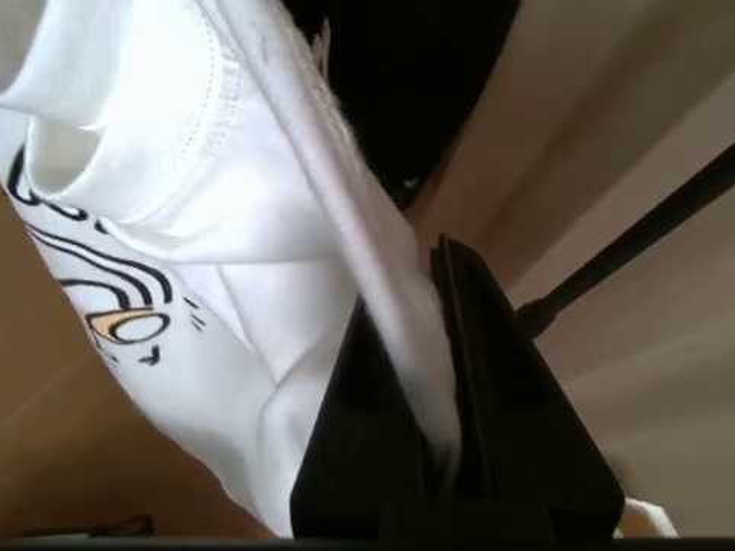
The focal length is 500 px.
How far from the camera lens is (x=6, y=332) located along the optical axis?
110.2 centimetres

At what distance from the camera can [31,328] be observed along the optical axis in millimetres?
1117

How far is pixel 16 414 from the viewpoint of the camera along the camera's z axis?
3.402ft

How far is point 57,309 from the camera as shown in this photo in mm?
1146

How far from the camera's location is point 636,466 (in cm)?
96.7

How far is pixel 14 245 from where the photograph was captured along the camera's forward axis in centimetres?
118.9

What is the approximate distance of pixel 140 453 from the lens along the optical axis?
1.052m

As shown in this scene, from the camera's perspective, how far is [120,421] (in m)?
1.072

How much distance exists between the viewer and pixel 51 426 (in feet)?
3.414
